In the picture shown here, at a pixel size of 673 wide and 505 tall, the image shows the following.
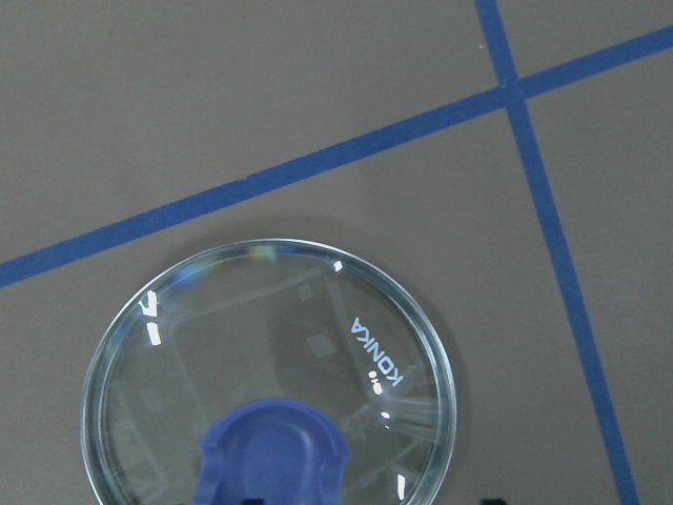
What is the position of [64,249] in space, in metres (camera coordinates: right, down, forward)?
(-0.126, -0.002, 0.227)

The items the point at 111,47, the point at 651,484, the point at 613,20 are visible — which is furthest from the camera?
the point at 651,484

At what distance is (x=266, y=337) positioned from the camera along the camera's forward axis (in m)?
0.24

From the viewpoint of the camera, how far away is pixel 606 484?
0.874ft

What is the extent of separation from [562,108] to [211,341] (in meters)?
0.21

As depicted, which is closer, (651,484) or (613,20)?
(613,20)

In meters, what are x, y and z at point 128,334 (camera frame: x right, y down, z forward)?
(-0.099, 0.038, 0.234)

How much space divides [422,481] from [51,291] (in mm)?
205

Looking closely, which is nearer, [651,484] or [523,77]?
[523,77]

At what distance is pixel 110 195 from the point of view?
0.742 ft

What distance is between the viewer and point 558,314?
254 mm

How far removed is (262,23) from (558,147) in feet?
0.51

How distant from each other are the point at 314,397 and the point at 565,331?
0.441 feet

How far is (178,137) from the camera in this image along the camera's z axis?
0.23 metres

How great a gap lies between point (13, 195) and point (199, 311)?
0.325ft

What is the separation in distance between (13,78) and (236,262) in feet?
0.42

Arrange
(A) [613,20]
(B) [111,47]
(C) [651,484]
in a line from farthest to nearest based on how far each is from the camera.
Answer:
(C) [651,484]
(A) [613,20]
(B) [111,47]

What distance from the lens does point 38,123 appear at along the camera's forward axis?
0.22 m

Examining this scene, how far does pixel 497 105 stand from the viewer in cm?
23.9

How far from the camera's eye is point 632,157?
0.25 m

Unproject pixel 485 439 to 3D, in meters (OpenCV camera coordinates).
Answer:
(0.079, 0.097, 0.257)

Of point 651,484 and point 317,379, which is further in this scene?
point 651,484

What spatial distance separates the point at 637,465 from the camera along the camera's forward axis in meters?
0.27
